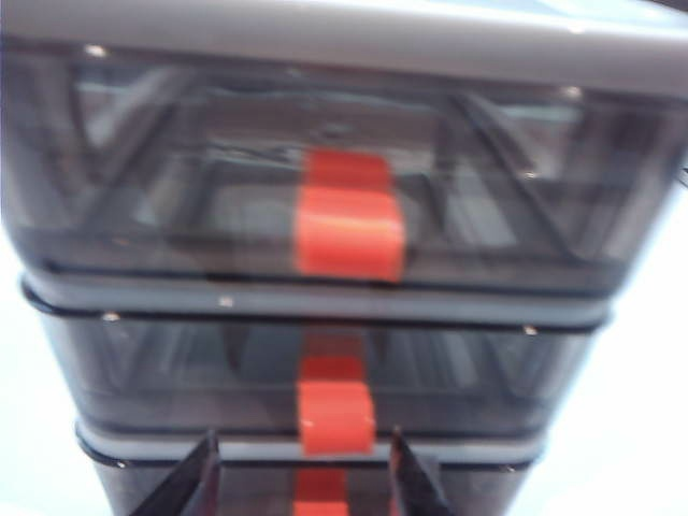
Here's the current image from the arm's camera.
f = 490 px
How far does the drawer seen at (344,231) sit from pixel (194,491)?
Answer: 4.9 centimetres.
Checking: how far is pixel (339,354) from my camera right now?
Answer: 11.6 centimetres.
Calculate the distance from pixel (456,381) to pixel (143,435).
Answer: 8.1 centimetres.
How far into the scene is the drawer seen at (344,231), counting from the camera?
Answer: 8.0 centimetres.
